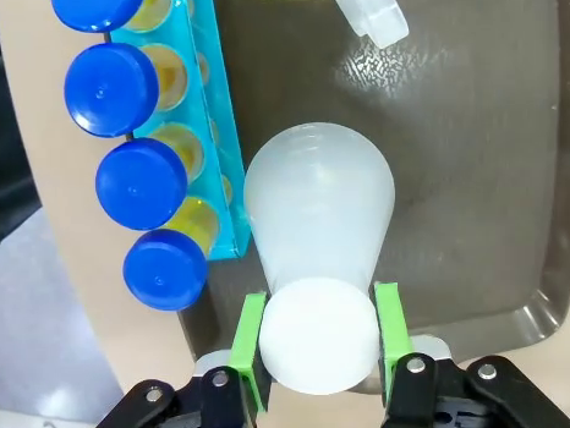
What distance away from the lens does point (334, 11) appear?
9.07 inches

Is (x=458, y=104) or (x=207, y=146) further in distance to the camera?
(x=458, y=104)

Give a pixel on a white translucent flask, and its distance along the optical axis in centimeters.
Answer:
(317,206), 17.6 centimeters

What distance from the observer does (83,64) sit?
13.8cm

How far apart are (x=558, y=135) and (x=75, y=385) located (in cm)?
201.3

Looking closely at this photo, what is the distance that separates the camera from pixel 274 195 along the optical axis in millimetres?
193

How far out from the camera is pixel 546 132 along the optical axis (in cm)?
25.5

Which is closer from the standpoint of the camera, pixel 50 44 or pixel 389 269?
pixel 50 44

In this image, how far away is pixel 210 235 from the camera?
22.2 cm

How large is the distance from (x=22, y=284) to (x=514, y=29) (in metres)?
1.743

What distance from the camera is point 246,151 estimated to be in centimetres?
26.8

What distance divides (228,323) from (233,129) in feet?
0.512

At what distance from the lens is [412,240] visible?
11.55 inches

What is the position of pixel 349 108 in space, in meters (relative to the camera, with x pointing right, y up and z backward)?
(0.038, 0.062, -0.255)

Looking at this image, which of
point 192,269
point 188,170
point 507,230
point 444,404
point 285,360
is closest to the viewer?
point 444,404

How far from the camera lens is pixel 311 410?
380 millimetres

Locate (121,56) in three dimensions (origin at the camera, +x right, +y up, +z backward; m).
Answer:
(-0.056, 0.053, -0.138)

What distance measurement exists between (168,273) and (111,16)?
0.328 ft
